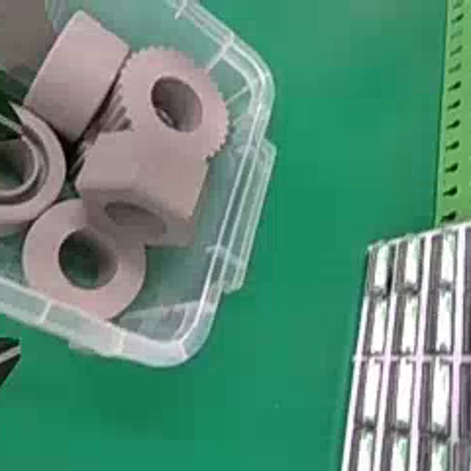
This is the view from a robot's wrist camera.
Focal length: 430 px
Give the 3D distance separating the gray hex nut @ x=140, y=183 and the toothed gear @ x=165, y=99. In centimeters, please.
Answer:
about 14.6 cm
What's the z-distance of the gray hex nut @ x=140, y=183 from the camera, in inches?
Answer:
about 10.9 in
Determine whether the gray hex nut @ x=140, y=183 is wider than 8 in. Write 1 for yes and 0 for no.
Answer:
0
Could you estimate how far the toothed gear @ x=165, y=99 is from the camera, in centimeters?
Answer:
about 39.0 cm
